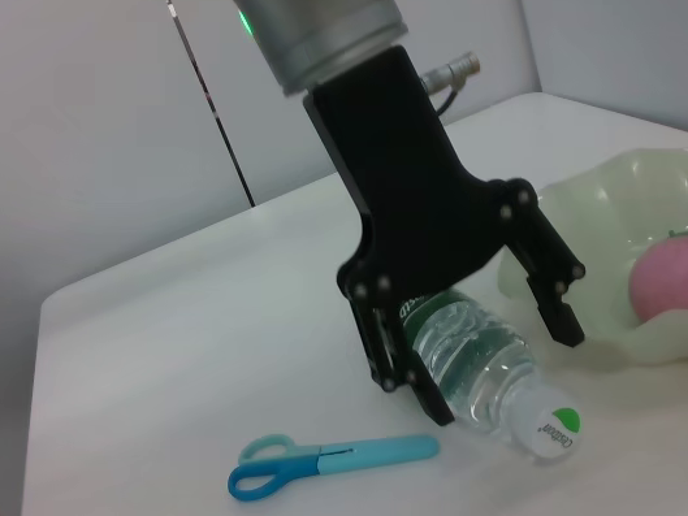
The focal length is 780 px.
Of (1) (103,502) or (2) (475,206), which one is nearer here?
(2) (475,206)

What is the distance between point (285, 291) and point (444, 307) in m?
0.237

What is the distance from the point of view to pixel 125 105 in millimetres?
804

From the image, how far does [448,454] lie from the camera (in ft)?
1.411

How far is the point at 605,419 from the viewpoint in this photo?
417 millimetres

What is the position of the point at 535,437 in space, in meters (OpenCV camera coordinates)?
(0.091, 0.086, 0.377)

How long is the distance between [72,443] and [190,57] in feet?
1.392

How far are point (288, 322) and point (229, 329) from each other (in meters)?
0.052

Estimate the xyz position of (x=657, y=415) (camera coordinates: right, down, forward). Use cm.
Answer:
(16.1, 8.1, 40.8)

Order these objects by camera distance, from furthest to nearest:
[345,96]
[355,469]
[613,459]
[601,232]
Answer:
1. [601,232]
2. [355,469]
3. [613,459]
4. [345,96]

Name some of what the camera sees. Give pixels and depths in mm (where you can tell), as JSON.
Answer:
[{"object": "pale green fruit plate", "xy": [605, 217], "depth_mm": 541}, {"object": "clear water bottle", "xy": [507, 399]}]

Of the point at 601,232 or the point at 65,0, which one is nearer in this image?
the point at 601,232

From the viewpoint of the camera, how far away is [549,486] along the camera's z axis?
38.8 cm

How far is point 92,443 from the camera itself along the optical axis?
1.809 ft

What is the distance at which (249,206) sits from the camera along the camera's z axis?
898 millimetres

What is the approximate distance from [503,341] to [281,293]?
28.1 centimetres

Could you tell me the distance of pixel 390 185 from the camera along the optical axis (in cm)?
32.1

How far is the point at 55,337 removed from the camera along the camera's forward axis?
72.6cm
